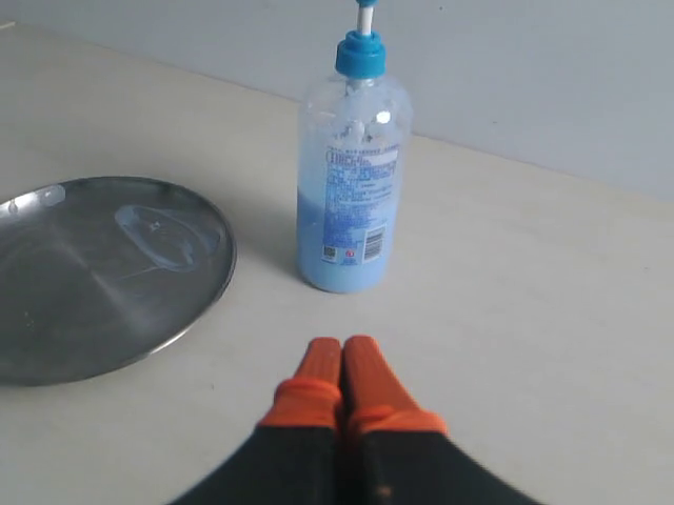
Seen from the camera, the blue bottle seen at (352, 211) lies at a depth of 40.4 cm.
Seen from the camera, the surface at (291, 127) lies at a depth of 70.2 cm.
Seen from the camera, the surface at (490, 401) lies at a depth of 39.1 cm.
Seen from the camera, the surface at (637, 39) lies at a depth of 53.5 cm.
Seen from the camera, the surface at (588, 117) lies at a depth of 60.0 cm.
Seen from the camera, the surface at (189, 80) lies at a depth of 79.2 cm.
